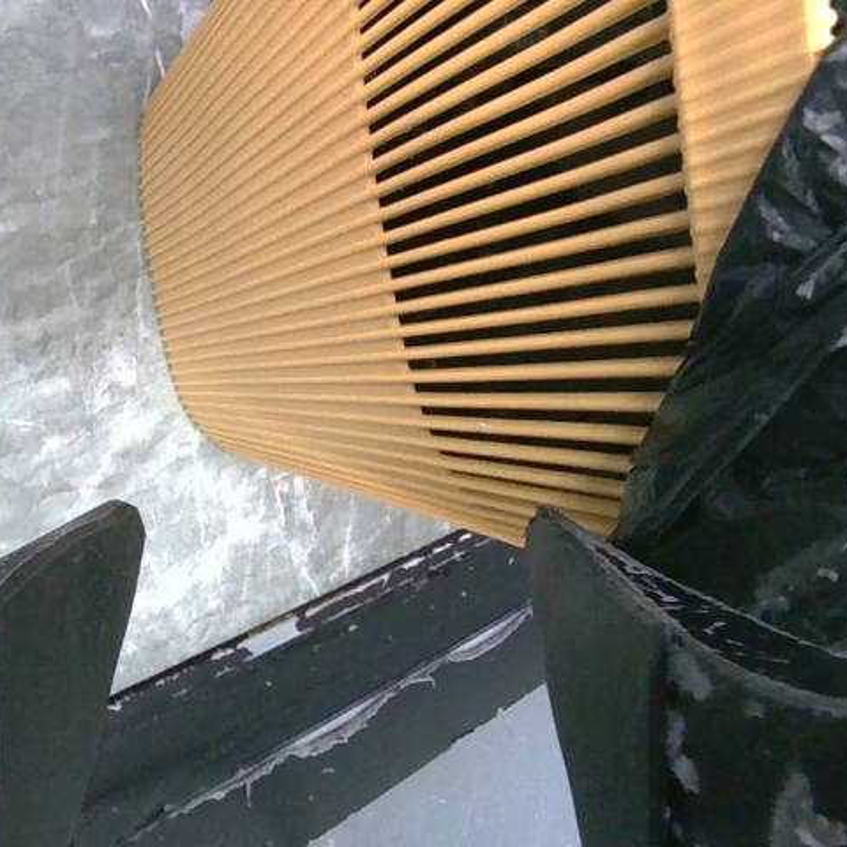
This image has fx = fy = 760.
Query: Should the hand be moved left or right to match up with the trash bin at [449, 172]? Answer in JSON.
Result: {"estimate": "right"}
